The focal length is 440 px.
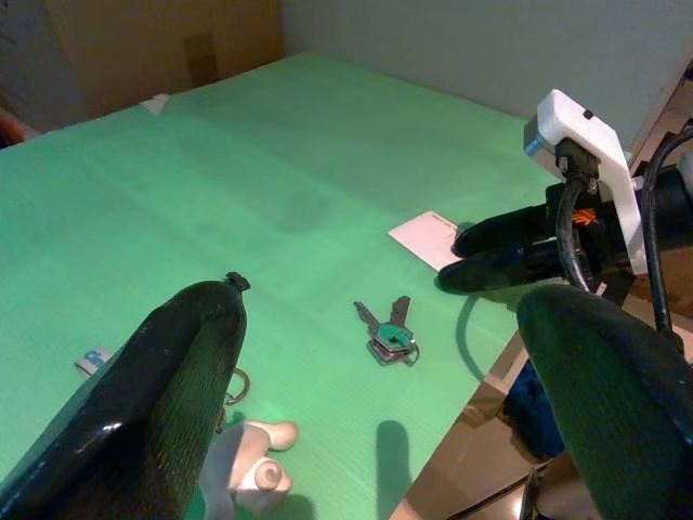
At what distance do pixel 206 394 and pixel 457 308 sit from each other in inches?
9.63

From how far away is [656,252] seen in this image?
207 mm

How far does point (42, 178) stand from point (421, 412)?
0.378 m

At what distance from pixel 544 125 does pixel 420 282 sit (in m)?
0.137

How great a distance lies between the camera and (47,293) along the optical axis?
0.962 feet

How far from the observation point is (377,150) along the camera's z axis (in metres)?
0.457

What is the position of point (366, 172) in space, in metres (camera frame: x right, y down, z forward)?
(0.015, -0.084, 0.424)

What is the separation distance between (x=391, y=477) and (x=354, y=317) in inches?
4.00

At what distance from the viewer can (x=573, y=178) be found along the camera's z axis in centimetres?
21.4

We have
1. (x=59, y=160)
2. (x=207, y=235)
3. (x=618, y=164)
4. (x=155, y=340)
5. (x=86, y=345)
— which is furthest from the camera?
(x=59, y=160)

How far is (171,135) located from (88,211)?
13.7cm

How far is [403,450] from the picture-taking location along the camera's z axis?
229mm

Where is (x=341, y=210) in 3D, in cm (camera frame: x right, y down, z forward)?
(-0.8, -4.2, 37.8)

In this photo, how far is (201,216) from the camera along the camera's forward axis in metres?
0.363

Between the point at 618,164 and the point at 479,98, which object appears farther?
the point at 479,98

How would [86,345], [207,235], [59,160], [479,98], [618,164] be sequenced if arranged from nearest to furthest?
[618,164] → [86,345] → [207,235] → [59,160] → [479,98]

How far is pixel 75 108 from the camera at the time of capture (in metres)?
0.516

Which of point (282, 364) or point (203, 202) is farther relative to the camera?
point (203, 202)

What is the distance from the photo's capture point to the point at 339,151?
1.481 ft

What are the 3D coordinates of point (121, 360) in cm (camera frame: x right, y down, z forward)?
(-3.4, 1.5, 6.6)

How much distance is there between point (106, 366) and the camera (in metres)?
0.066

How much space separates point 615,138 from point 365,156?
0.814 feet

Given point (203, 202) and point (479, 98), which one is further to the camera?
point (479, 98)
